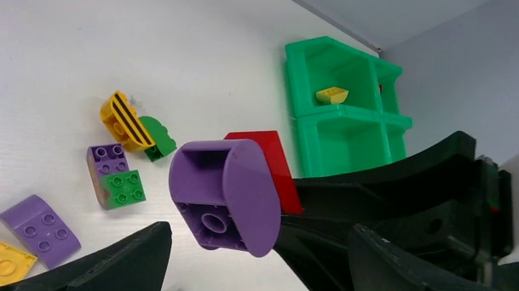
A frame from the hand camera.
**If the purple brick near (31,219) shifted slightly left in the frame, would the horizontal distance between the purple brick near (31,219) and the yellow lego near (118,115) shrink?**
no

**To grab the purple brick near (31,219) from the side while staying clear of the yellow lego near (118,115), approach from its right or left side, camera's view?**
left

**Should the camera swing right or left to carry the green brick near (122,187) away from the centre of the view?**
right

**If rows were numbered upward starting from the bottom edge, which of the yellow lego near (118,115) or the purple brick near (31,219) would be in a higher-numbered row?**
the yellow lego

